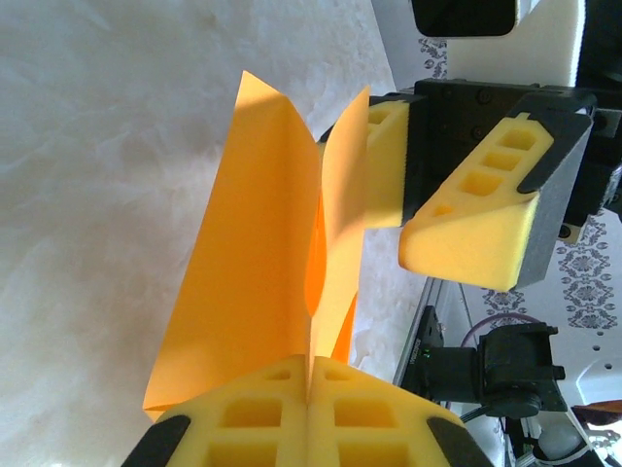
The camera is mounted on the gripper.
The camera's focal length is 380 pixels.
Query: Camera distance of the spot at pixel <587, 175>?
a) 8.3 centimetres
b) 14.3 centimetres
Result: b
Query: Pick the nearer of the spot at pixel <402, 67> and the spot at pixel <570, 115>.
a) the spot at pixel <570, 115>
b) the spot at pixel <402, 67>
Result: a
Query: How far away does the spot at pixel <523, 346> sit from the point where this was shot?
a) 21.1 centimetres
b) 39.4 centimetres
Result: b
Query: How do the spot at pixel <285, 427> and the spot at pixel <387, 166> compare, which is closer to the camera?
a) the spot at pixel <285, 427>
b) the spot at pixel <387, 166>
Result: a
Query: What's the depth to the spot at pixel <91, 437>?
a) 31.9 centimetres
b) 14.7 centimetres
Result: b
